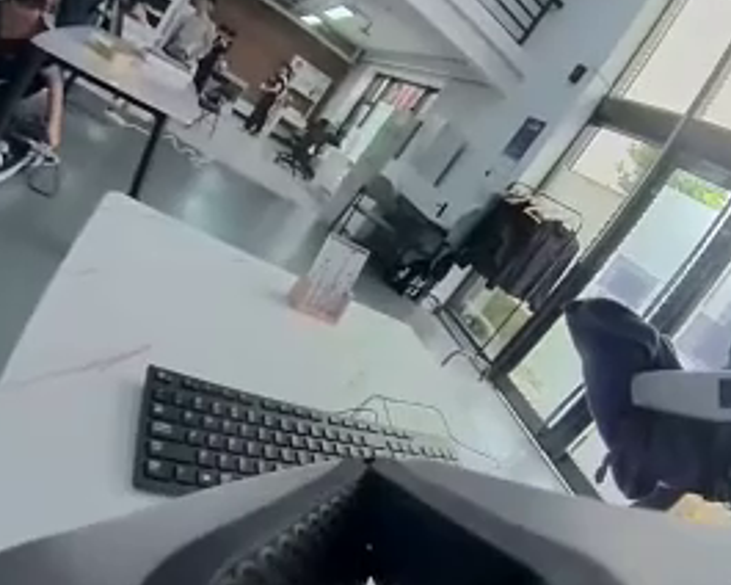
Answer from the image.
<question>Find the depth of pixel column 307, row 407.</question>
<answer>It's 52cm away.</answer>
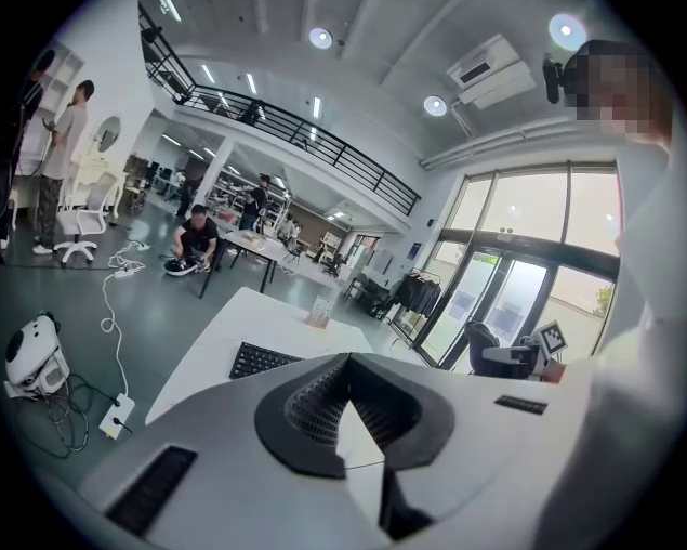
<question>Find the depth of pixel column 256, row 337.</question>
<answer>It's 49cm away.</answer>
